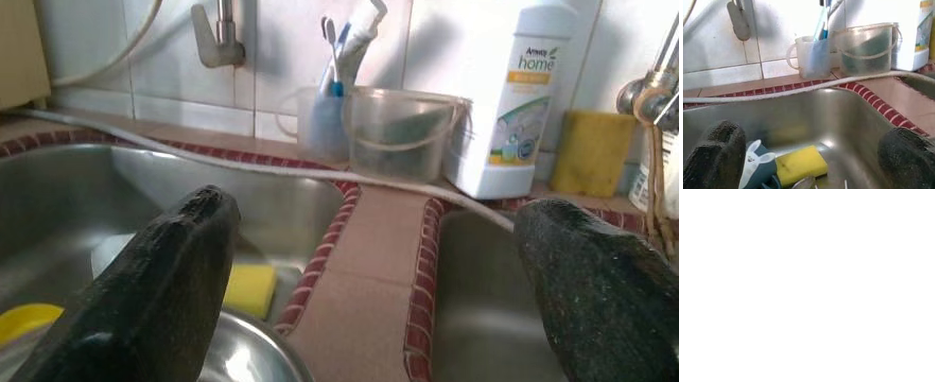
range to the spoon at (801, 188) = 46.2 cm
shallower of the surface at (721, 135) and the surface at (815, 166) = the surface at (721, 135)
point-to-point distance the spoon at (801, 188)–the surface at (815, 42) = 27.7 cm
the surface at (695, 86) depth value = 56.1 cm
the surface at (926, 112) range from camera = 38.1 cm
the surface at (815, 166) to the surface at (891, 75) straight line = 23.1 cm
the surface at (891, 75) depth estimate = 53.0 cm
